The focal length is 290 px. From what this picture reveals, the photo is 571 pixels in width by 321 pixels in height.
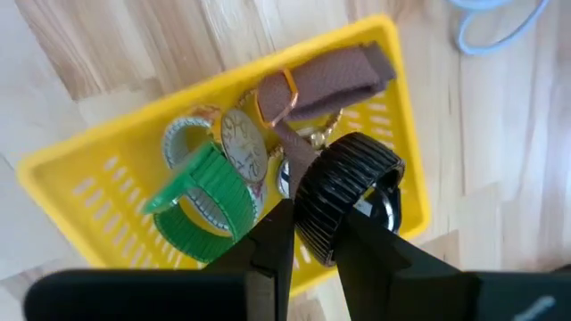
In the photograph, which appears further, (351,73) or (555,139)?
(555,139)

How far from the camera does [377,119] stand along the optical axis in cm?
15.1

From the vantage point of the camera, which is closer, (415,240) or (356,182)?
(356,182)

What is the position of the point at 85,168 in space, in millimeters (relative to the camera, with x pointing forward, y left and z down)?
(128, 89, 3)

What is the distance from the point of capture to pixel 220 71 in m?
0.161

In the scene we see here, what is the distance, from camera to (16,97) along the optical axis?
14.3cm

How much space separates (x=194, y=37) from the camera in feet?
0.501

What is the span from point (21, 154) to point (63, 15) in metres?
0.075

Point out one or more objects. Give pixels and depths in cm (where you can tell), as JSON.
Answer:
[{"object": "black band ring", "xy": [343, 189]}, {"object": "yellow basket", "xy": [81, 165], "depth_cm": 12.6}, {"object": "metal buckle", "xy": [293, 90], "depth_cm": 11.3}]

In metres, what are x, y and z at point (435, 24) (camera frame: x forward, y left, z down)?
(0.182, -0.095, -0.087)

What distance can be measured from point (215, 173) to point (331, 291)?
0.561 ft

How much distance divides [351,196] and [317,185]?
1.2 cm

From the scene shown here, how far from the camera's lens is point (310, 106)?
0.115 metres

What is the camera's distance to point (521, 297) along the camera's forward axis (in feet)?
0.118

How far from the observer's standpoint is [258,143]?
16.0 cm

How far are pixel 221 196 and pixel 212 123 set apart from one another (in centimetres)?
3.5

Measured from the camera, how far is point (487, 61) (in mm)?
201

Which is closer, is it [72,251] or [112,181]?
[112,181]
